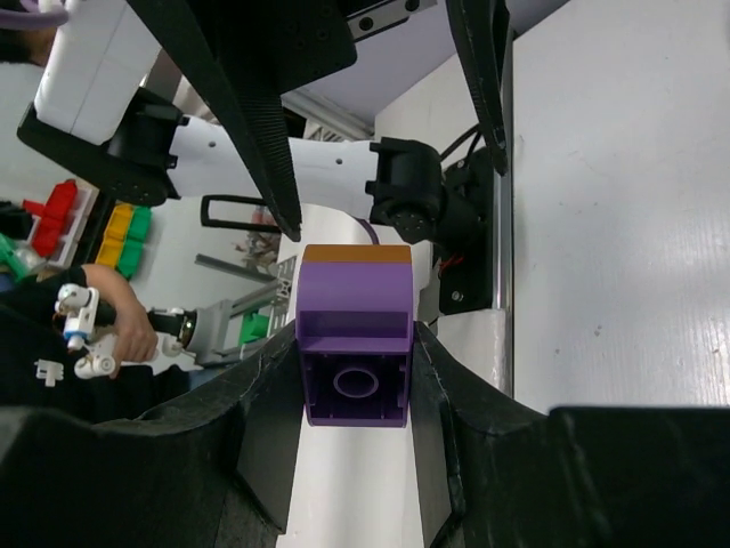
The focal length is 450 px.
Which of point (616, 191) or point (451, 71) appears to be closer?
point (616, 191)

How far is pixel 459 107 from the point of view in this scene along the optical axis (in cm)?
61.3

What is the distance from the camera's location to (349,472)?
59.4cm

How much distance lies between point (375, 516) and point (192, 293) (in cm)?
186.1

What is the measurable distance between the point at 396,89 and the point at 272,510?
73.5 centimetres

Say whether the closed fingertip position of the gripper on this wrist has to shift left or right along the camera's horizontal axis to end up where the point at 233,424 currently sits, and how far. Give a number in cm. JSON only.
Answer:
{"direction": "left", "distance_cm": 1.7}

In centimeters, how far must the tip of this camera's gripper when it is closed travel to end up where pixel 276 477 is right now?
6.0

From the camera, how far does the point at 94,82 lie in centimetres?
32.1

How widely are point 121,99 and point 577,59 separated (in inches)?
17.47

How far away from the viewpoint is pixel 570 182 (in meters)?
0.438

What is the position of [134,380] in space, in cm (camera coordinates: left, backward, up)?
(55.6, -103.4, -25.2)

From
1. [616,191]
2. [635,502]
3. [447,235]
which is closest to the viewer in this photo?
[635,502]

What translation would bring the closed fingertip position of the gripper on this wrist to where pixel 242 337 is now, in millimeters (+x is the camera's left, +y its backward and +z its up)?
(296, -880, -131)

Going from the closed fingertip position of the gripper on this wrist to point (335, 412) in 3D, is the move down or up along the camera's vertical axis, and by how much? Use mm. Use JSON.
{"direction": "down", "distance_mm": 24}

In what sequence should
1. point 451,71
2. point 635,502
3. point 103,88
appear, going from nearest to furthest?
point 635,502 → point 103,88 → point 451,71

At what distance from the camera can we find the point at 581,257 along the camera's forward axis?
1.328ft

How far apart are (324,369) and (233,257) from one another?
2.271 meters

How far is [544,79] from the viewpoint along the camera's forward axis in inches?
19.97

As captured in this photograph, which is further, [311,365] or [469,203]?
[469,203]

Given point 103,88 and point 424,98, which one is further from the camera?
point 424,98

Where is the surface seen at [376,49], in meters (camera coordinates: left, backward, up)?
(-0.005, -0.665, 0.331)

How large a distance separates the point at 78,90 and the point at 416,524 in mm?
503

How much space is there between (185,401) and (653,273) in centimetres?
37.1

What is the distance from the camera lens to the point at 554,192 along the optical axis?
0.450 m

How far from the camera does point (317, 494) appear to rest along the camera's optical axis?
634 mm

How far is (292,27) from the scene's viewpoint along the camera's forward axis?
17.2 centimetres

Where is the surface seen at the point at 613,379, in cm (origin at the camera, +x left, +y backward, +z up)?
(-18.9, -35.1, -8.5)
